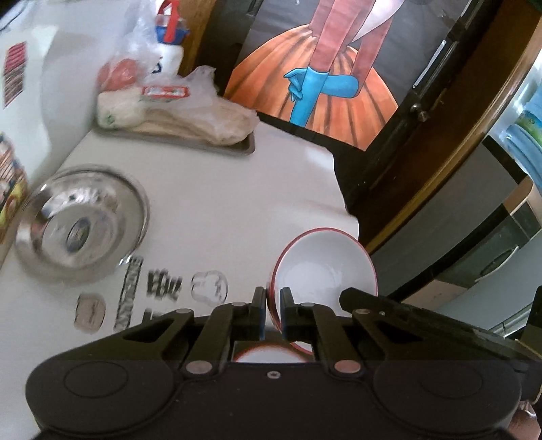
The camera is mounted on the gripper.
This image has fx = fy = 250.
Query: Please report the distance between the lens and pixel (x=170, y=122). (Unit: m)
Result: Roughly 0.373m
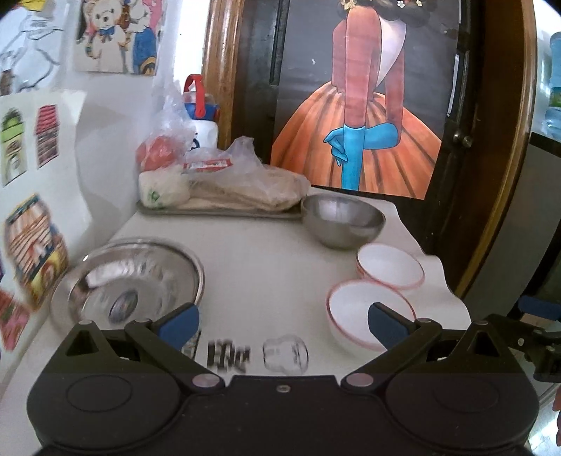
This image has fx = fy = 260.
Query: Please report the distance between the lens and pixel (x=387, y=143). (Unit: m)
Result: Roughly 0.798m
